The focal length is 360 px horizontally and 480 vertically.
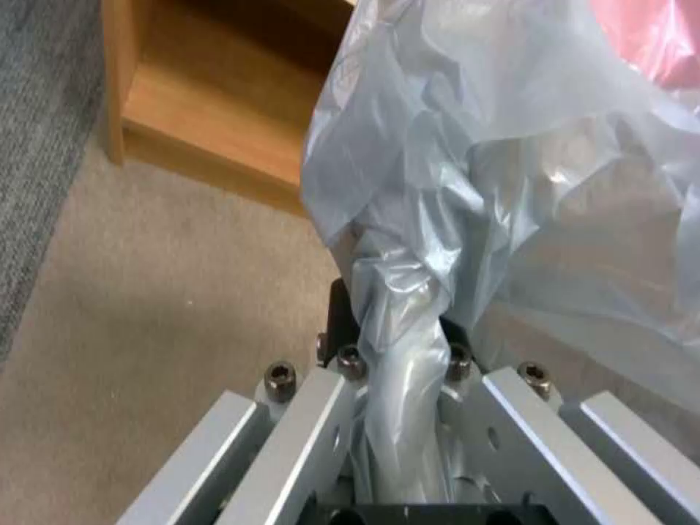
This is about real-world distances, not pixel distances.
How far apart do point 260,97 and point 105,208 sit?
234mm

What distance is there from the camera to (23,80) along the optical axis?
44.1 cm

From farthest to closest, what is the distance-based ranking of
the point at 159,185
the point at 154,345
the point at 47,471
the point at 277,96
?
1. the point at 277,96
2. the point at 159,185
3. the point at 154,345
4. the point at 47,471

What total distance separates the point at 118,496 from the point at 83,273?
0.185m

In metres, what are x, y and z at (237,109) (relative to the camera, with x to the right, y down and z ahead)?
(-0.158, -0.161, 0.504)

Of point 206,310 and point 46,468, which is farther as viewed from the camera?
point 206,310

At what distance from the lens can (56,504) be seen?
0.324m

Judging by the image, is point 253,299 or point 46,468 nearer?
point 46,468

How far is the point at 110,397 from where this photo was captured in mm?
372

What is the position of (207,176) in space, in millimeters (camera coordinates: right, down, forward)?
(-195, -89, 493)

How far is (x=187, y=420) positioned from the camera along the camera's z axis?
1.306ft

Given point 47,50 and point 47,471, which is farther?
point 47,50

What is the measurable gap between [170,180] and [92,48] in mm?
190

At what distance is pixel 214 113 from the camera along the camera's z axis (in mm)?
483

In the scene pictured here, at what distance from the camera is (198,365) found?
0.424 metres

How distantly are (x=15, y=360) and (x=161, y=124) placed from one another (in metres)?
0.237

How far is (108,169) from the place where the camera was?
1.476 ft

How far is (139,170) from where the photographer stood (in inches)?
18.39

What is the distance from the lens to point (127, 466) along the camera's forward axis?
359 mm

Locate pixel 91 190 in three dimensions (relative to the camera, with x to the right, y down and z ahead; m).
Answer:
(-0.313, -0.065, 0.431)

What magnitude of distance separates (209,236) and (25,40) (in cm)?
29.8

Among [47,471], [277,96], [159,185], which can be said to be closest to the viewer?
[47,471]

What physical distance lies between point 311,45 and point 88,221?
41.4 centimetres
